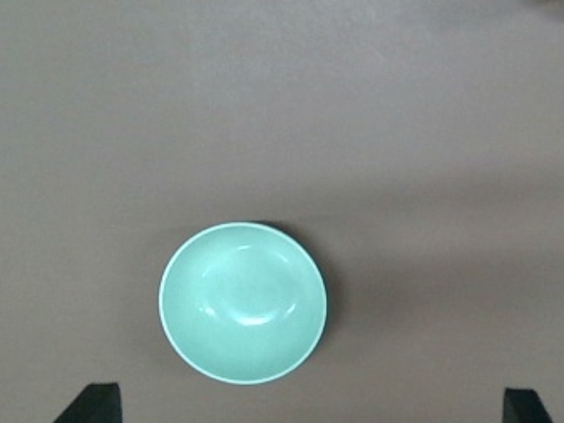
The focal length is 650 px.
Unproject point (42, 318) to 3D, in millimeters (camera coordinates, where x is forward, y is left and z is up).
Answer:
(617, 212, -95)

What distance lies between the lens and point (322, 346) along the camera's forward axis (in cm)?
58.9

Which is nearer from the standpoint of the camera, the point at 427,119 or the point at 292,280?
the point at 427,119

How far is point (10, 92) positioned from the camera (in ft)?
1.90

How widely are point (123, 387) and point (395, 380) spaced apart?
0.25 m

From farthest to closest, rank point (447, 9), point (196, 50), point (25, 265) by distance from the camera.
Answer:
1. point (25, 265)
2. point (196, 50)
3. point (447, 9)

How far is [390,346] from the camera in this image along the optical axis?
0.58 m

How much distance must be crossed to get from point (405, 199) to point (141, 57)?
25.6 centimetres

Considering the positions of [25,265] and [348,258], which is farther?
[25,265]

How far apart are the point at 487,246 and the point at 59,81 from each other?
395 millimetres

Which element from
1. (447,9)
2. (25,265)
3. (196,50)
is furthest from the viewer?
(25,265)

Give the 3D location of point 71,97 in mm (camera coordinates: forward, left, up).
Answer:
(574, 179, 99)

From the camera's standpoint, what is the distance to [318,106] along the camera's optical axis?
1.796ft

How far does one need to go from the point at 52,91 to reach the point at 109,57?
58mm

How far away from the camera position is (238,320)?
22.98 inches

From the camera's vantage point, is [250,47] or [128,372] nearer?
[250,47]

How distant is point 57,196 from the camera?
59.3 centimetres

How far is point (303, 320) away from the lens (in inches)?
22.15

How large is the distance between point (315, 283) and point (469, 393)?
0.18 metres

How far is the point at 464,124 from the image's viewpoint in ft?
1.75

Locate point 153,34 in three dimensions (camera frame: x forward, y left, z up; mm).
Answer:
(554, 108, 150)

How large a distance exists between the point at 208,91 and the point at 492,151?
0.813 feet

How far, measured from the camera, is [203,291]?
1.891 ft
